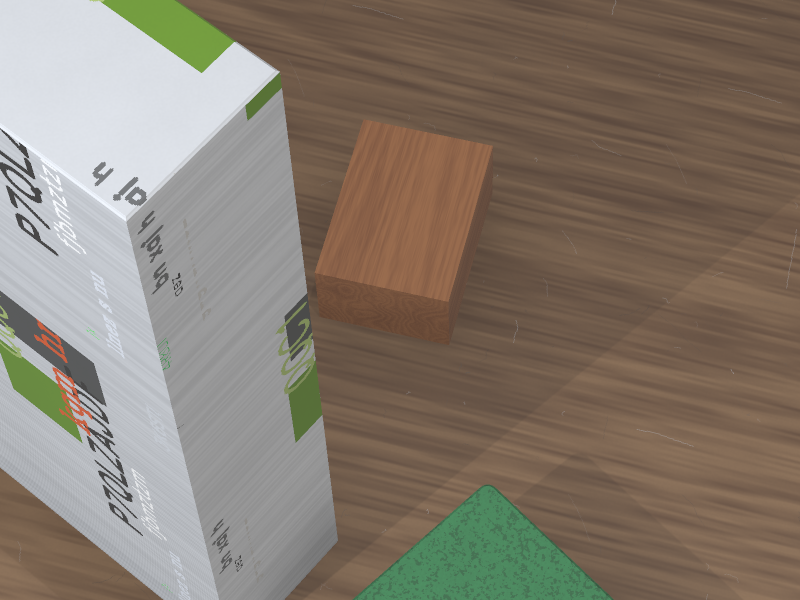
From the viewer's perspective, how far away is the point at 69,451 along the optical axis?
2.572ft

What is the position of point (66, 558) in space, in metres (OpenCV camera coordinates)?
(-0.118, 0.092, 0.856)

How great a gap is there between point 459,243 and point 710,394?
107mm

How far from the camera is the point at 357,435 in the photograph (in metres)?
0.876

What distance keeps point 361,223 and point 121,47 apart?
286 mm

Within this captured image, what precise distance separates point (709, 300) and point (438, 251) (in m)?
0.106

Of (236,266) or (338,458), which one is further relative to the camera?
(338,458)

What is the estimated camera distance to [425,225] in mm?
880

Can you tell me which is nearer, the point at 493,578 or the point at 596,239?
the point at 493,578

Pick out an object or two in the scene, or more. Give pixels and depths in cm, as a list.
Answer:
- block (405, 231): 87.9 cm

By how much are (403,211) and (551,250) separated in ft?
0.211

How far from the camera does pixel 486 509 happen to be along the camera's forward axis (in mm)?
822

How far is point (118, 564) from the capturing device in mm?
854

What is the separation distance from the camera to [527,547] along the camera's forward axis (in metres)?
0.815

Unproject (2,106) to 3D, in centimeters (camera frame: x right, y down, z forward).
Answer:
(-9.8, -4.8, 59.5)

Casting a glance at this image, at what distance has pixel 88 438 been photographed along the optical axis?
29.71 inches

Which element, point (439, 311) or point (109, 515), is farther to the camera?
point (439, 311)

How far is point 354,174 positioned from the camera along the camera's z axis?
89.1cm
